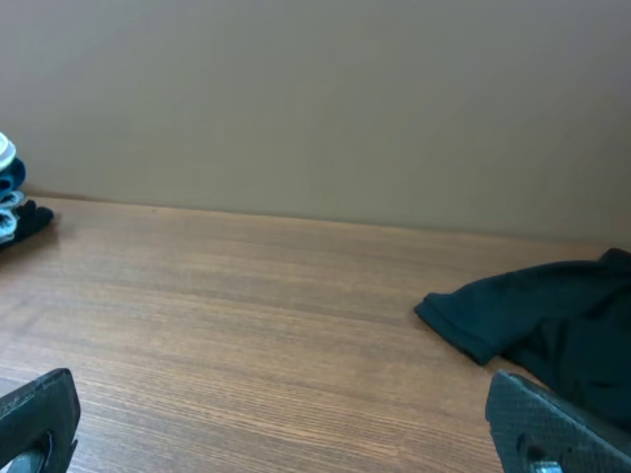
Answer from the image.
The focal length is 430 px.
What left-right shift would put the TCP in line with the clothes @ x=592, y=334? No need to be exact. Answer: 26 centimeters right
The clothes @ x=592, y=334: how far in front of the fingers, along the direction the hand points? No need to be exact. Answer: 23 centimeters
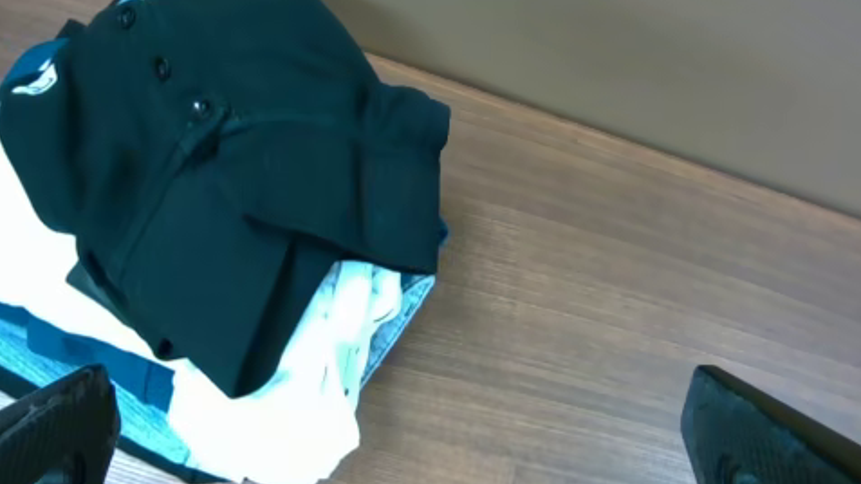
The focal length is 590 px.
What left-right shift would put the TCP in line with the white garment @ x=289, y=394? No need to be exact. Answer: 5 centimeters left
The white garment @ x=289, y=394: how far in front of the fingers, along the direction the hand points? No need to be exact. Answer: 13 centimeters
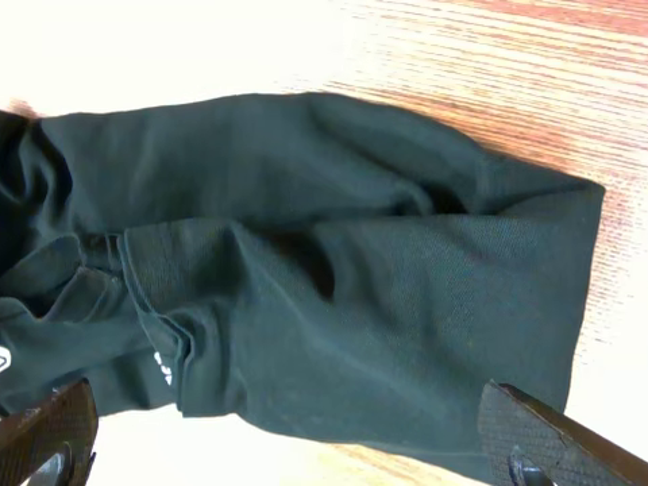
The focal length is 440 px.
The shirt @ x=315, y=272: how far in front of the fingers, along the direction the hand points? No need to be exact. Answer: 10 centimeters
